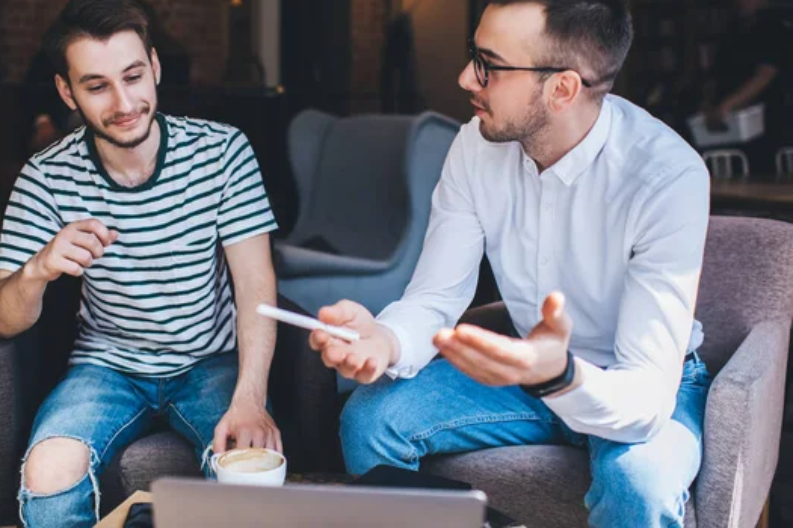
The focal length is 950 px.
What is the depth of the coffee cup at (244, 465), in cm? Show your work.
Edges: (210, 463), (286, 467)
True size ≈ 10.3 cm
Size in pixels = √((286 - 210)² + (467 - 463)²) = 76 px
Distance from the camera = focal length × true size / size in pixels = 950 × 10.3 / 76 = 128.8 cm
